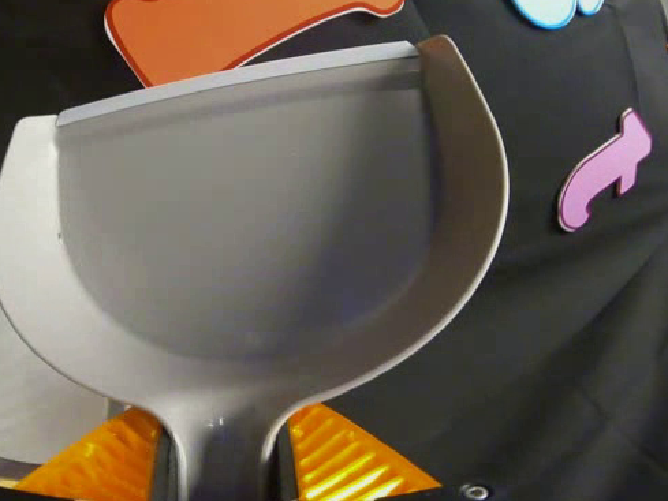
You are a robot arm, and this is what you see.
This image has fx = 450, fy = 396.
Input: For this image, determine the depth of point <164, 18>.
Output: 34.1 centimeters
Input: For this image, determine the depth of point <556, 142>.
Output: 56.2 centimeters
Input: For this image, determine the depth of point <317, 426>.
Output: 11.9 centimeters
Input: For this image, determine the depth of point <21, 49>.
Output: 30.8 centimeters
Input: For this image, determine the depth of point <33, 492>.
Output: 6.7 centimeters
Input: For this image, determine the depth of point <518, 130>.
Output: 53.2 centimeters
